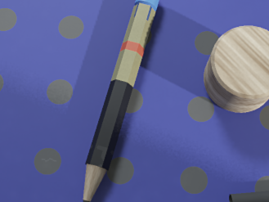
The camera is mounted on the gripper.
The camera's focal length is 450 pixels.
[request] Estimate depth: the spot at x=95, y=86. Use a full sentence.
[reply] The spot at x=95, y=86 appears at a camera distance of 18.4 cm.
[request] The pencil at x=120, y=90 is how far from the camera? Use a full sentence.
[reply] From the viewpoint of this photo, the pencil at x=120, y=90 is 17.4 cm away.
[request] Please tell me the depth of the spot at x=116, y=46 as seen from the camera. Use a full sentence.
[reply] The spot at x=116, y=46 is at a depth of 18.9 cm.
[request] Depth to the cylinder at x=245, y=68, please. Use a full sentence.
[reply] As far as I can tell, the cylinder at x=245, y=68 is 16.4 cm from the camera.
